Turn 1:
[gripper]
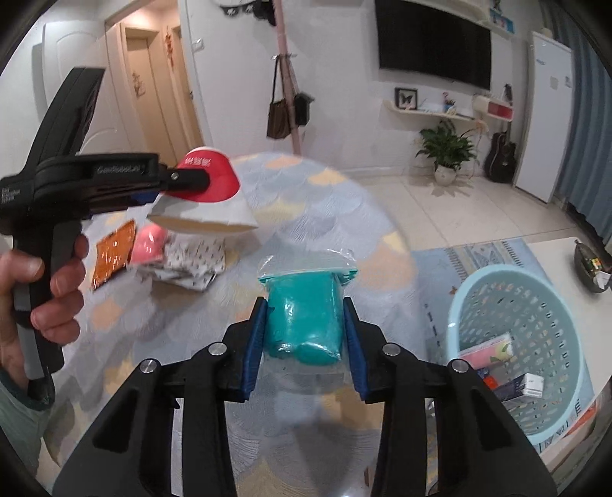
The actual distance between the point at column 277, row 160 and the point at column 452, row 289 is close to 53 centimetres.
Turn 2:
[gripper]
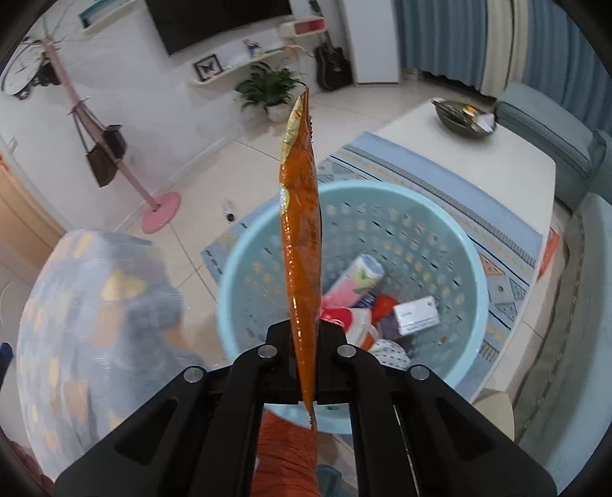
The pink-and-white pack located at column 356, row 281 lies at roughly 34 centimetres from the camera.
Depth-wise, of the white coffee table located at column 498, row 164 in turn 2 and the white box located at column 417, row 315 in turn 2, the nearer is the white box.
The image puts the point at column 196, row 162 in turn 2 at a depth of 161 centimetres.
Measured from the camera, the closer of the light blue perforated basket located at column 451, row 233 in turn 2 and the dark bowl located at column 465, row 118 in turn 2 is the light blue perforated basket.
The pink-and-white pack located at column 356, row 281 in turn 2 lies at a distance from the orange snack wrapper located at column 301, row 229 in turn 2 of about 28 centimetres.
